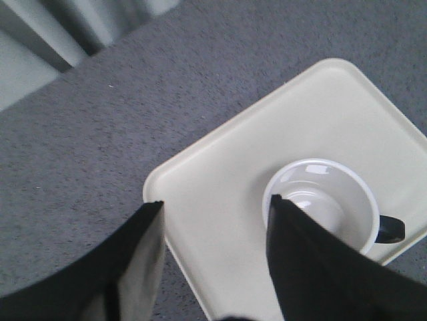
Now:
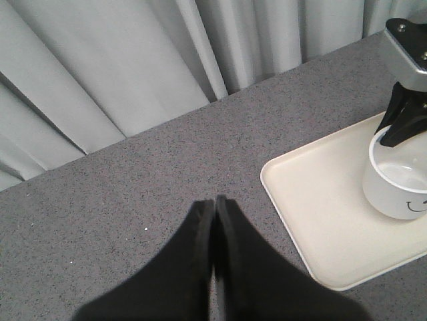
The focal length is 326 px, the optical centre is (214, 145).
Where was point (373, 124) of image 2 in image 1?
[280, 97]
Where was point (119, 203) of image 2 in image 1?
out of view
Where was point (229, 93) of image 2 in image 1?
[89, 54]
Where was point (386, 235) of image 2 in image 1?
hidden
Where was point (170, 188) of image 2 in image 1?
[20, 227]
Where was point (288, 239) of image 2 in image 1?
[189, 281]
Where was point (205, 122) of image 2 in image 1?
[57, 110]
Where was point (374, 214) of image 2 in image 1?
hidden
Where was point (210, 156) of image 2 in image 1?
[71, 167]
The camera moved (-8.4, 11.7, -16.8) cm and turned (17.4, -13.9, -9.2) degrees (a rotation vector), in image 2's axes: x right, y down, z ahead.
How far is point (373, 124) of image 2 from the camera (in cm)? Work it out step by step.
Match in image 1: (280, 97)
Lens distortion: small
Corrected for the turn = (280, 97) rotated by (-17.4, 13.9, 9.2) degrees = (369, 216)
Disparity in y = 216 - 124 = 92 px
Pixels from centre = 216 - 145 = 71 px
Depth = (focal length × move down - pixels from centre × move ahead) / disparity = (326 × 11.7 - 71 × (-16.8)) / 92 = (3814.2 - (-1192.8)) / 92 = 5007 / 92 = 54.4 cm
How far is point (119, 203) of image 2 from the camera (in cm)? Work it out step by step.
Match in image 1: out of view, so can't triangulate
Estimated depth ≈ 58.5 cm
